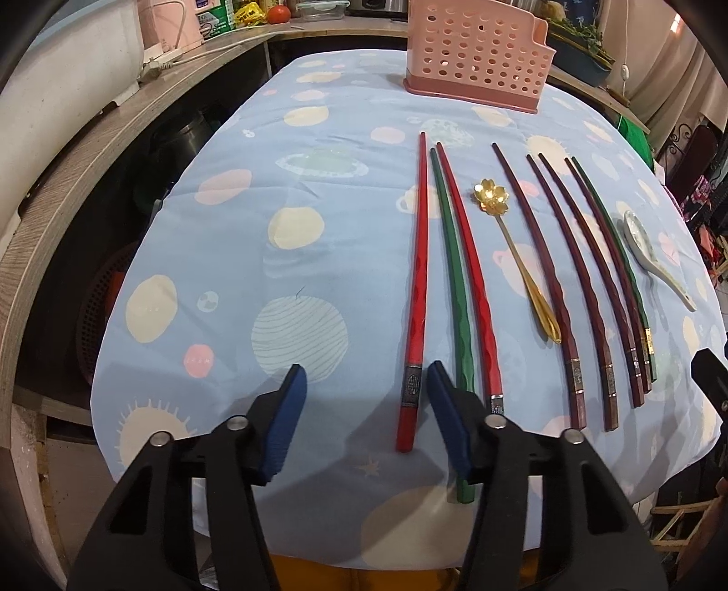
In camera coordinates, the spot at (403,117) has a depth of twenty-three centimetres.
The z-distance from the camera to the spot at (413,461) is eleven centimetres.
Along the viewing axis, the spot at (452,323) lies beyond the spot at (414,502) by four centimetres.
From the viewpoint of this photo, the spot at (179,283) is fifteen centimetres away.
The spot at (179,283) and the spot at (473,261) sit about eighteen centimetres from each other.
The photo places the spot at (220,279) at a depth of fifteen centimetres.
